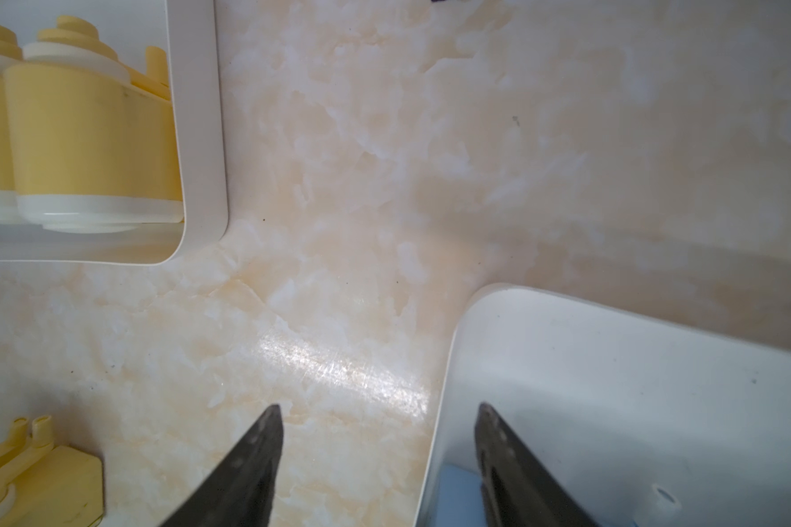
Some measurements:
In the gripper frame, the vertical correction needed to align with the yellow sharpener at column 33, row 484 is 14.9 centimeters down.
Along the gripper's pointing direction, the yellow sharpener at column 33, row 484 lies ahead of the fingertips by 6.2 centimeters.
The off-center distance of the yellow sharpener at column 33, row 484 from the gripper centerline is 25.4 centimeters to the left.
